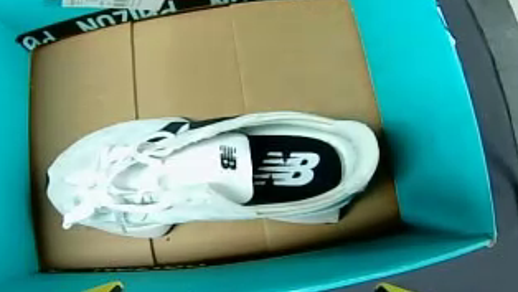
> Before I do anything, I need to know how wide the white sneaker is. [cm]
Close to 7 cm.
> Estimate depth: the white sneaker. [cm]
Approximately 26 cm.
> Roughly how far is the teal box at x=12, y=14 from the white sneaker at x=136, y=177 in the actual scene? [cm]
The distance is about 24 cm.
